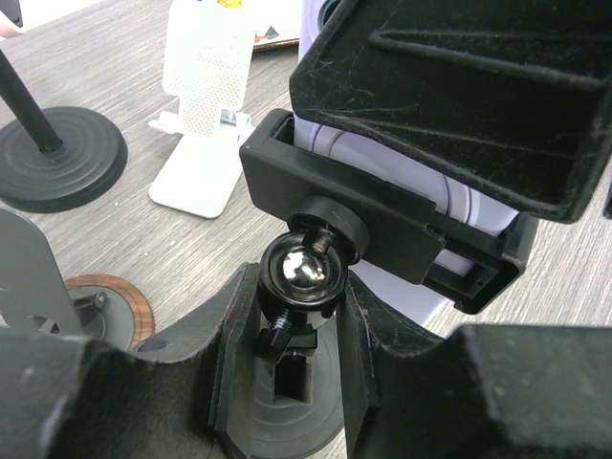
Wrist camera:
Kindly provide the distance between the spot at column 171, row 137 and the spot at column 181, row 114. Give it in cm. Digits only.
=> 7.0
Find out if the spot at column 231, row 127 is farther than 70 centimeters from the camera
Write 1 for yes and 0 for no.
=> 0
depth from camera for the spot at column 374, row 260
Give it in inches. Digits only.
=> 4.9
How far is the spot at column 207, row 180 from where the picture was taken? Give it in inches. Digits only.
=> 12.9
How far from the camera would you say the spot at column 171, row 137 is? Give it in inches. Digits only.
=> 14.1
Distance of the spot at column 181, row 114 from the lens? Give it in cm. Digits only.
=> 29.5
